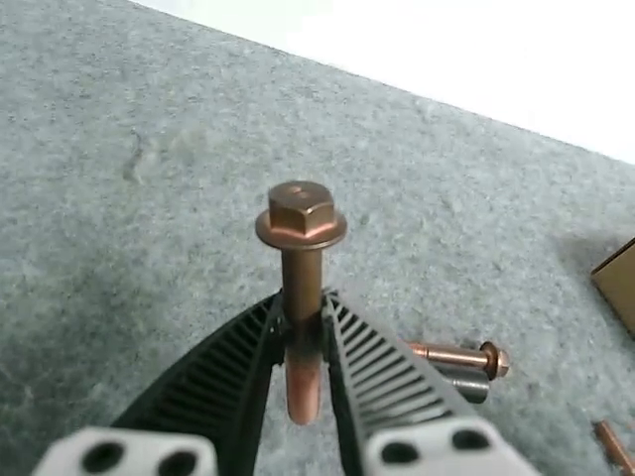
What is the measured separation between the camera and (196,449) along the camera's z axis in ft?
0.235

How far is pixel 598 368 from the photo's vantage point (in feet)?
0.882

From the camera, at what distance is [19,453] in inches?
6.25

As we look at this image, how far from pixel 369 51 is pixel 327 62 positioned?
0.040 meters

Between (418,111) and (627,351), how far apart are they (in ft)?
0.835

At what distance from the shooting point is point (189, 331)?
208 mm

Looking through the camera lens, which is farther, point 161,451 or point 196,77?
point 196,77

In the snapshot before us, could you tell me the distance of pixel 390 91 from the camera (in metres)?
0.427

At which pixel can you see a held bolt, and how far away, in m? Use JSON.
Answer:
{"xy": [300, 221], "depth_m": 0.107}

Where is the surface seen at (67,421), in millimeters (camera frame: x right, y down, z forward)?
(-95, 70, 170)

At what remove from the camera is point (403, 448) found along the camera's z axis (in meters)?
0.074

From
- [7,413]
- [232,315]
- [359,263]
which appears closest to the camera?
[7,413]

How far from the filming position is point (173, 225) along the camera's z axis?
0.807 feet

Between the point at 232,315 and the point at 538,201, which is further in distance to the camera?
the point at 538,201

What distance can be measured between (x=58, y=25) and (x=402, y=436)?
39.2 cm

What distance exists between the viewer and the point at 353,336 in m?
0.109

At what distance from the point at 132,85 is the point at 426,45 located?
0.258 metres

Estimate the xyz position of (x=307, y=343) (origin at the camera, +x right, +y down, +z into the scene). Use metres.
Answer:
(-0.003, 0.031, 0.130)
